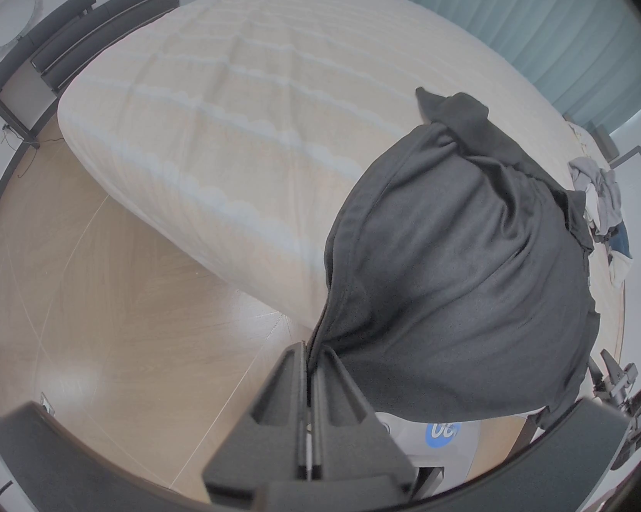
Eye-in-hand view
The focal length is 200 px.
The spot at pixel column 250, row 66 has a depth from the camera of 162 millimeters.
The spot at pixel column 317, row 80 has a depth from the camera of 172 millimeters.
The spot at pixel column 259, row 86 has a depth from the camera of 157 millimeters.
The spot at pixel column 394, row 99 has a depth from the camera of 187 millimeters.
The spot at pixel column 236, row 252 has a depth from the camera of 145 millimeters.
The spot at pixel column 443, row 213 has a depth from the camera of 147 millimeters.
